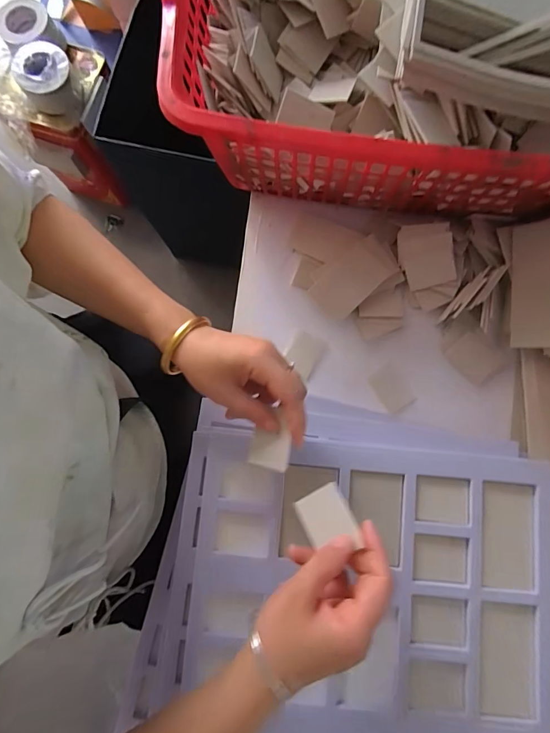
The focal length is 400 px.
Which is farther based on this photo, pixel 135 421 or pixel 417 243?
pixel 417 243

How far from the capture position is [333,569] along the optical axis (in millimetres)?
292

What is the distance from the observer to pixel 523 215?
44.7 cm

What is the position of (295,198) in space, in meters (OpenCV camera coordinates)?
(0.026, -0.210, 0.488)

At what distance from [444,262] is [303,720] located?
48.1 centimetres

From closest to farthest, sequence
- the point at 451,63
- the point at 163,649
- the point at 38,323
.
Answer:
the point at 38,323 → the point at 451,63 → the point at 163,649

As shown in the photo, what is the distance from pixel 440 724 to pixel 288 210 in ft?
1.830

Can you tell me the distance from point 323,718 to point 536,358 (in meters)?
0.417

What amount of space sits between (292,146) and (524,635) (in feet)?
1.635

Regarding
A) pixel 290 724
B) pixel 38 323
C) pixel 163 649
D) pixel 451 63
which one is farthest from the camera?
pixel 163 649

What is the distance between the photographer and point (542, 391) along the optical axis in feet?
1.420

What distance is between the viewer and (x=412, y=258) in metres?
0.460

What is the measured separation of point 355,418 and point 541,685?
0.301 meters

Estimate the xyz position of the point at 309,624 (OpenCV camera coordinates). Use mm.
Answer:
(24, 172, 267)

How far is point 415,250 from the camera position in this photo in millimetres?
455

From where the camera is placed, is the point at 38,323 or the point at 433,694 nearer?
the point at 38,323

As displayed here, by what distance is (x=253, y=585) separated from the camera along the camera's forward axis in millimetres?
382

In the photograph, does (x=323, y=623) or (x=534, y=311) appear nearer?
(x=323, y=623)

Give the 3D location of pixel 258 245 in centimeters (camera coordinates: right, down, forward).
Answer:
(-2.0, -15.2, 49.4)

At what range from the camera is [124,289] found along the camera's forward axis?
356 millimetres

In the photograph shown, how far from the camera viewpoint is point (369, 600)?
27.1 cm

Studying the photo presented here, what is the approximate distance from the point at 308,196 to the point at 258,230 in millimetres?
74

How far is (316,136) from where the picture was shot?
1.093 feet
